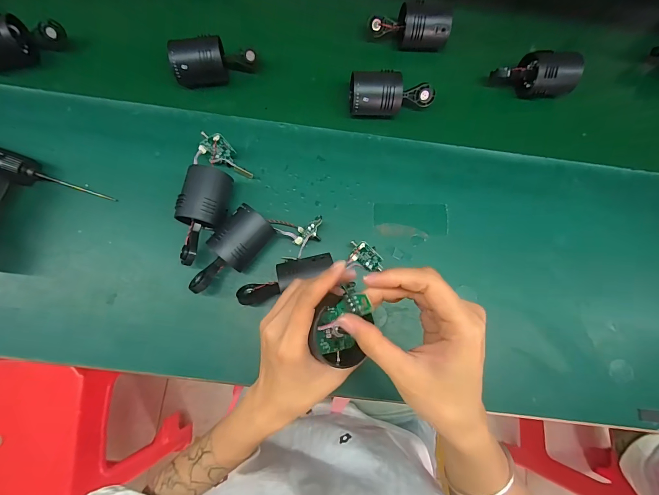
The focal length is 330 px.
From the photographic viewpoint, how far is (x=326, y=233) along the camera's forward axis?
0.436 metres

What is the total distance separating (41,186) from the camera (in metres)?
0.428

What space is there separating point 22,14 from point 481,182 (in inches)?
30.97

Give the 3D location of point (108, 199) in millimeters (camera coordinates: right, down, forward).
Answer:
(-284, -62, 425)

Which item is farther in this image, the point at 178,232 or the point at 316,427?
the point at 178,232

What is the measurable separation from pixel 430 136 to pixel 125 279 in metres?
0.888

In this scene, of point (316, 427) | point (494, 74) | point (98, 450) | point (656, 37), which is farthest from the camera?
point (656, 37)

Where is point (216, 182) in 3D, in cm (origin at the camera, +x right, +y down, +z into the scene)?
(-13.5, -7.7, 39.4)

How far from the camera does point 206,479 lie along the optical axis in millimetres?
310

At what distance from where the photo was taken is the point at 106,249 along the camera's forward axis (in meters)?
0.422

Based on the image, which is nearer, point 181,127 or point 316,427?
point 316,427

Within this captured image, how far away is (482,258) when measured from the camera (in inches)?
17.27

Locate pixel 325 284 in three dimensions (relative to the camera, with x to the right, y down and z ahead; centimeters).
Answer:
(-0.3, 2.8, 24.9)

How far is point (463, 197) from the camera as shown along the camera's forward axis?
1.496 feet

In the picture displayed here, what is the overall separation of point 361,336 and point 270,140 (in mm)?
335

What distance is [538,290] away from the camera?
0.432 meters

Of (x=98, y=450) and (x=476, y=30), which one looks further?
(x=476, y=30)

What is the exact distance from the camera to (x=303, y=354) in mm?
250

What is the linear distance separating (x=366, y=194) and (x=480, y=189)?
16.0 cm

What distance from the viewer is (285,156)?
458 mm

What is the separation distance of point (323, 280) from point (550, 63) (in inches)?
18.40

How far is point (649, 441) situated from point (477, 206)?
0.599 m

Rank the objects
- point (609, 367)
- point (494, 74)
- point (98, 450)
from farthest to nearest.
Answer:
point (98, 450) → point (494, 74) → point (609, 367)
